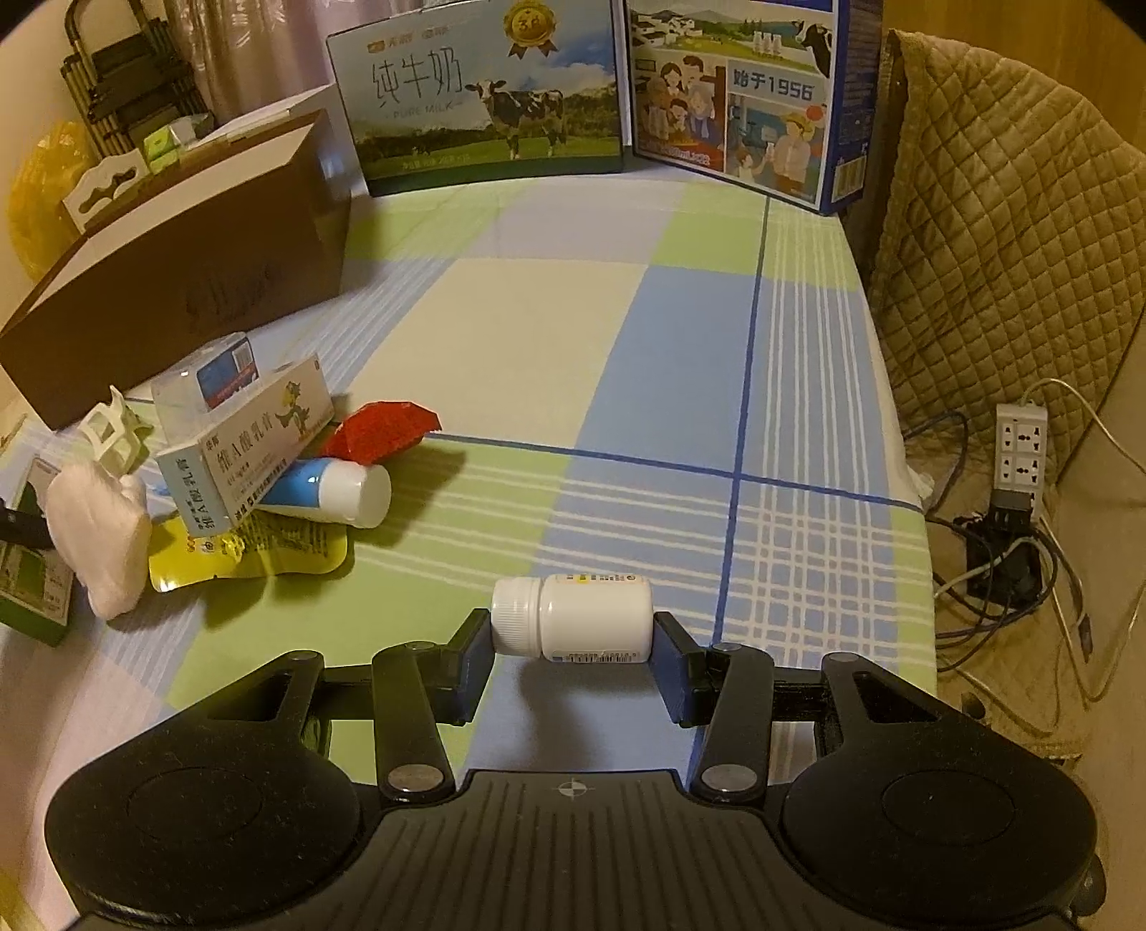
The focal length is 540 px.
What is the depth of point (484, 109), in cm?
40.6
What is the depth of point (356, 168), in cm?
53.9
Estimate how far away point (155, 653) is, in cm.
19.7
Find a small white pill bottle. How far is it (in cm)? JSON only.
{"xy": [563, 619], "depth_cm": 13.3}
